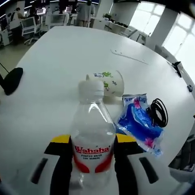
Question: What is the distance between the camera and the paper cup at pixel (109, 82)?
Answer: approximately 7.5 inches

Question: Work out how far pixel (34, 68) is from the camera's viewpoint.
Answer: approximately 8.9 inches

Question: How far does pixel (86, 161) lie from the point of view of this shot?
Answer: approximately 3.1 inches

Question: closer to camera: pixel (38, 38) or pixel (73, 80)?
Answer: pixel (73, 80)

